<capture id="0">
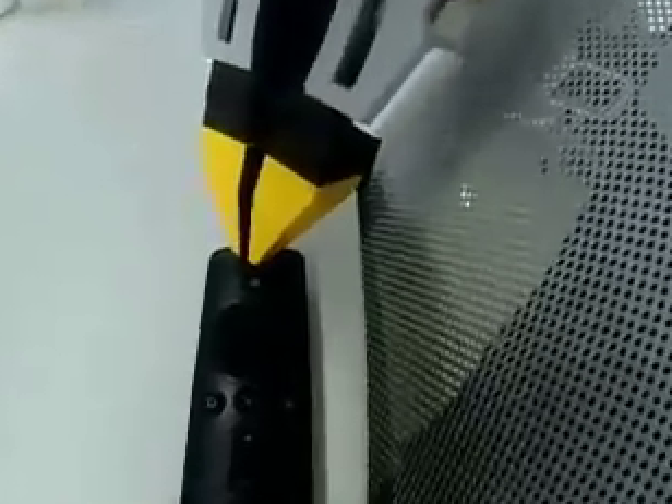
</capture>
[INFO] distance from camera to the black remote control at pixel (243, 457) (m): 0.114
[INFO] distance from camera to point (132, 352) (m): 0.148
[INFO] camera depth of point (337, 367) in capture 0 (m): 0.157
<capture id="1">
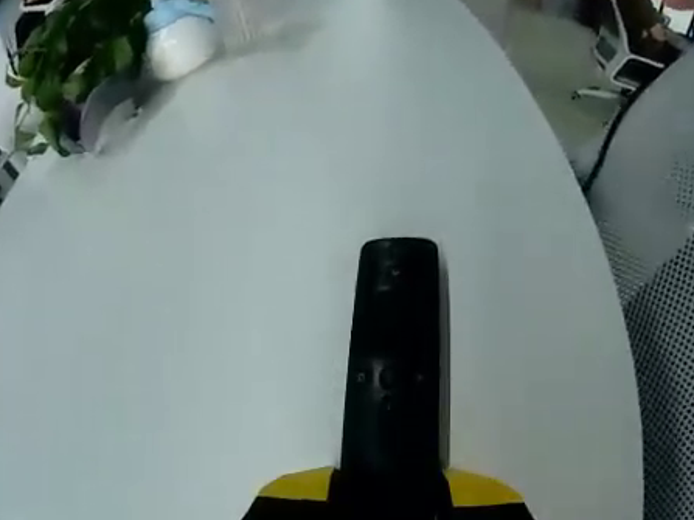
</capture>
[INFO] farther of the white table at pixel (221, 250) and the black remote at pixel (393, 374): white table
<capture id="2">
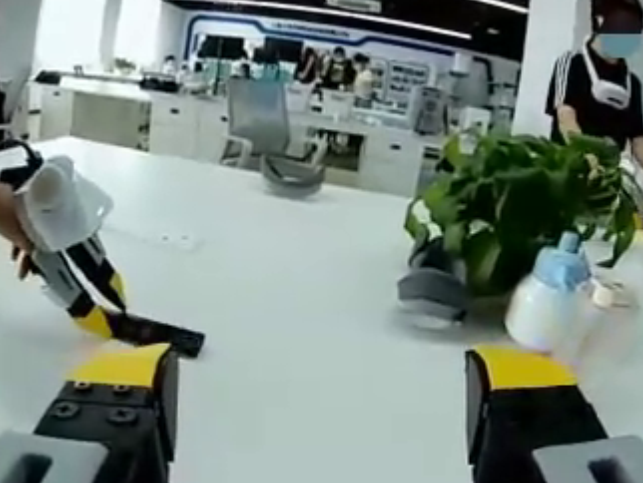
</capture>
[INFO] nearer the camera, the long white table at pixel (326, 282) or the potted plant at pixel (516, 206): potted plant
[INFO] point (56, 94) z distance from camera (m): 3.285
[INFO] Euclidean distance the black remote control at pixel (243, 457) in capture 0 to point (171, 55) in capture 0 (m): 0.324
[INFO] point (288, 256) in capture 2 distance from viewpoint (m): 0.726
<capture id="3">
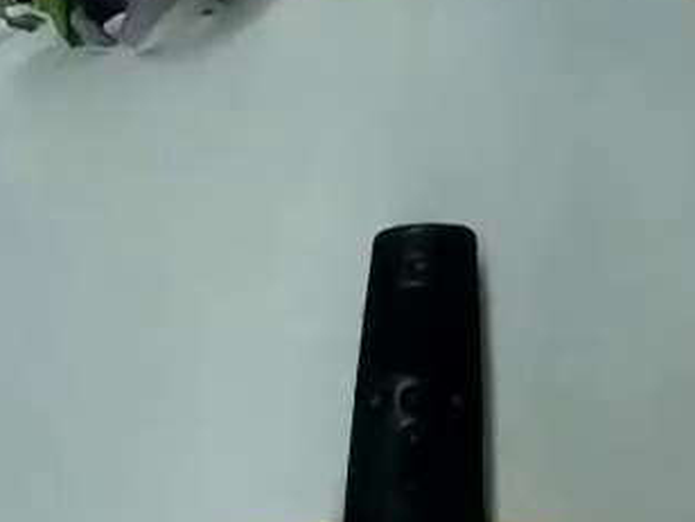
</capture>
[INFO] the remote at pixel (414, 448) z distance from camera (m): 0.111
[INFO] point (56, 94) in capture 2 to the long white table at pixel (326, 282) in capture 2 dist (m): 3.911
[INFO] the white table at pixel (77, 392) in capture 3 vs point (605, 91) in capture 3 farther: point (605, 91) in capture 3
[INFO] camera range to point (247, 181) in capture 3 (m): 0.221
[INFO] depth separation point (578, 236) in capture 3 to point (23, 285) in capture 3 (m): 0.033
